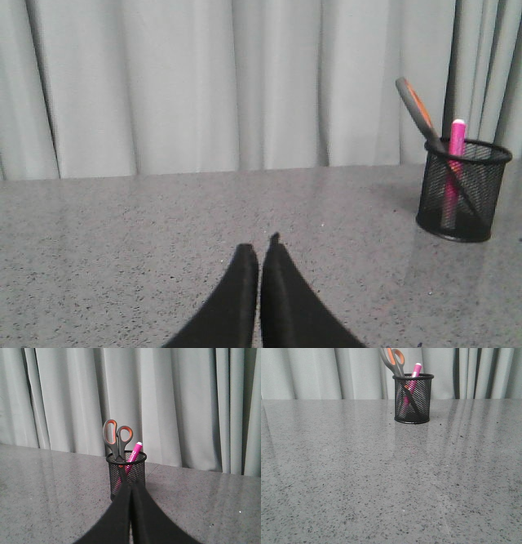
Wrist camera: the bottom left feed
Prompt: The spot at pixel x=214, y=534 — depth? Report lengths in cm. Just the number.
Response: 32.8

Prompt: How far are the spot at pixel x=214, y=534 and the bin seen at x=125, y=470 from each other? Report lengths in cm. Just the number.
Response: 19.3

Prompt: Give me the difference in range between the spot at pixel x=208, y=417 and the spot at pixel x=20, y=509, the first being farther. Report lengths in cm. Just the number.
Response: 17.2

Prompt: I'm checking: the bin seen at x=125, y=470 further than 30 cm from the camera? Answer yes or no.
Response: yes

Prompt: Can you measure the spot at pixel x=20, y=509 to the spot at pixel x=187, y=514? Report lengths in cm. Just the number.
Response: 33.9

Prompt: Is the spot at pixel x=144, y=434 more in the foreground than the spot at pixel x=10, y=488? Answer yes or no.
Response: no

